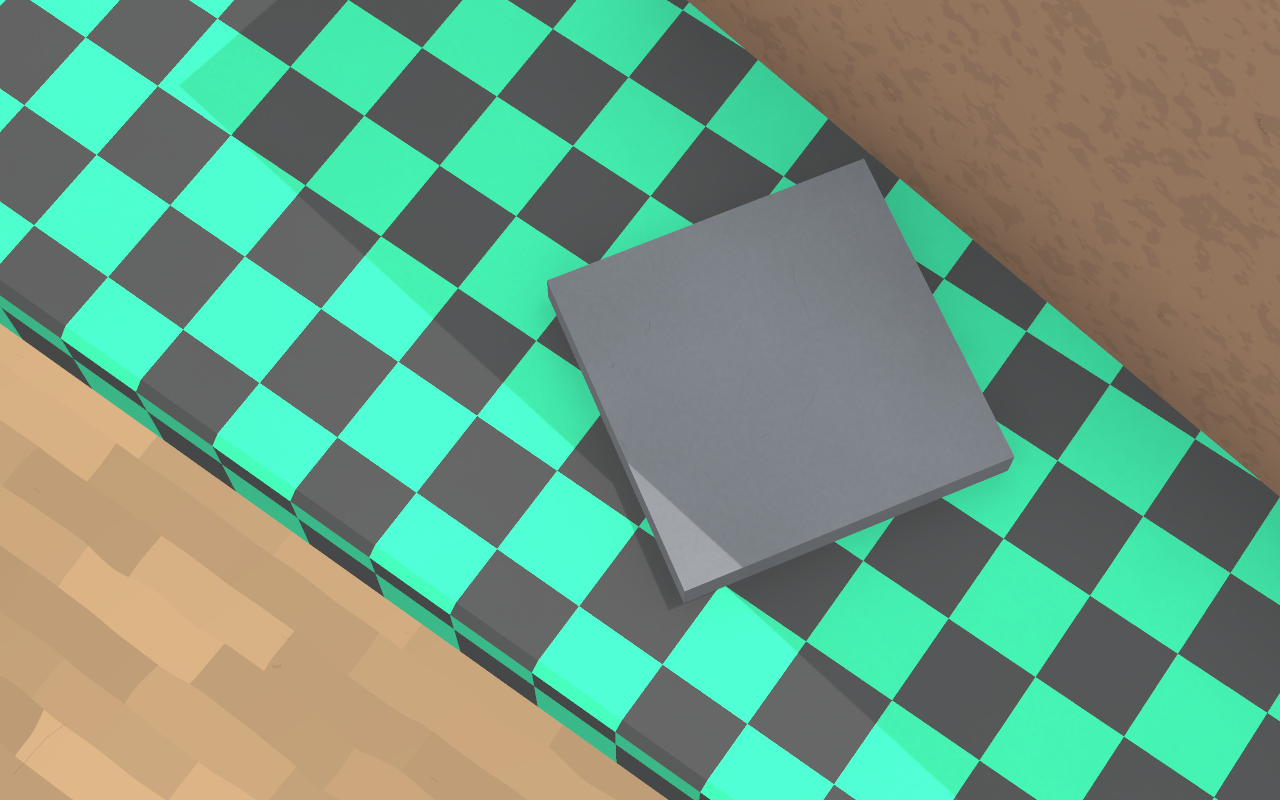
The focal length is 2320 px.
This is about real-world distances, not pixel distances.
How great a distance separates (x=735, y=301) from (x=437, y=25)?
0.082m

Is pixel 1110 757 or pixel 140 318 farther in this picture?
pixel 140 318

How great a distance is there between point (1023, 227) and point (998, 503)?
0.048 m

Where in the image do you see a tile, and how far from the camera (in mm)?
[777, 379], 405 mm

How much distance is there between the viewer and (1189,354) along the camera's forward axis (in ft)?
1.286

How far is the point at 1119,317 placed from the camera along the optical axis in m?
0.402

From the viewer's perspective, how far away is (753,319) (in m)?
0.409

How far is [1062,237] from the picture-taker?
0.396 meters

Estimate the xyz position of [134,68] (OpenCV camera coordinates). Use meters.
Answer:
(-0.095, -0.062, 0.435)

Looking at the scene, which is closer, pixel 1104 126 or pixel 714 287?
pixel 1104 126

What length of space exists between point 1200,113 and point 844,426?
3.68 inches

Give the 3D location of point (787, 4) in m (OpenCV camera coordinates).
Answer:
(0.026, -0.070, 0.409)

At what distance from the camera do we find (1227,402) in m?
0.395

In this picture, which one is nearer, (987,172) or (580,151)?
(987,172)

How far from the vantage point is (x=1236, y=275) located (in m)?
0.361

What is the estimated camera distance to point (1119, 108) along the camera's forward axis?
35.1cm

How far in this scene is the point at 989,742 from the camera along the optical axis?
0.391 meters

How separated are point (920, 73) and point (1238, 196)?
6.8 cm
